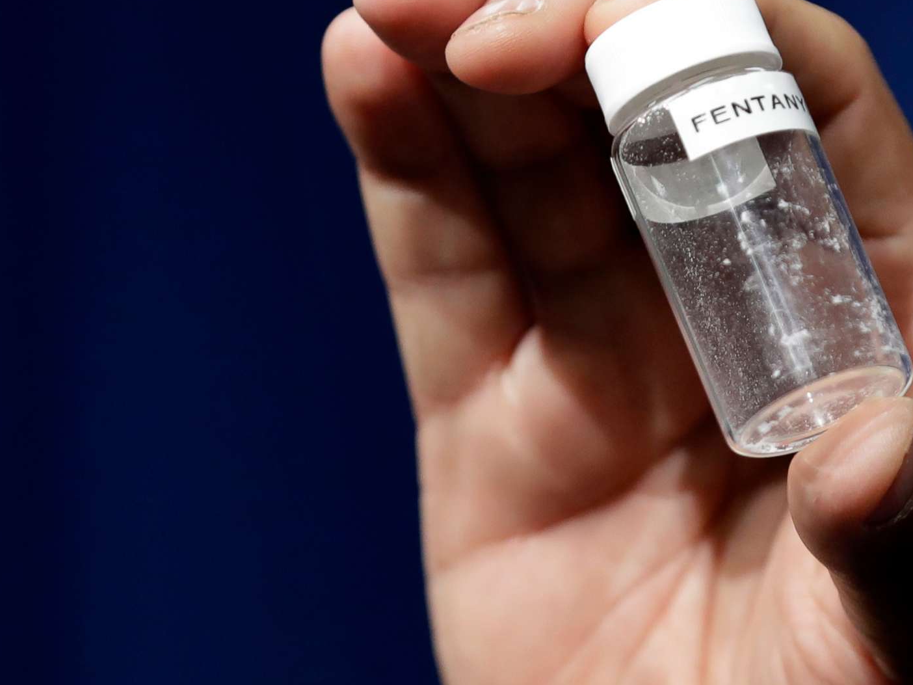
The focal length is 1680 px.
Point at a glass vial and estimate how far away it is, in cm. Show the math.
Location: (743, 219)
Opposite edges: (659, 4), (824, 429)
Apparent size = √((824 - 659)² + (429 - 4)²) = 456 px
Physical size ≈ 5.6 cm
Depth = focal length · physical size / apparent size = 1680 · 5.6 / 456 = 20.6 cm
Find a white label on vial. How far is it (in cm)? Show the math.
Location: (738, 110)
Opposite edges: (672, 123), (806, 99)
Apparent size = √((806 - 672)² + (123 - 99)²) = 136 px
Physical size ≈ 1.6 cm
Depth = focal length · physical size / apparent size = 1680 · 1.6 / 136 = 19.8 cm
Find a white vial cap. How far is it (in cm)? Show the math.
Location: (675, 45)
Opposite edges: (590, 81), (758, 12)
Apparent size = √((758 - 590)² + (81 - 12)²) = 182 px
Physical size ≈ 2.2 cm
Depth = focal length · physical size / apparent size = 1680 · 2.2 / 182 = 20.3 cm
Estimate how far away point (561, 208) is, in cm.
25.2
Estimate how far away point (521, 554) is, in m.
0.270
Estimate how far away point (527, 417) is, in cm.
26.1
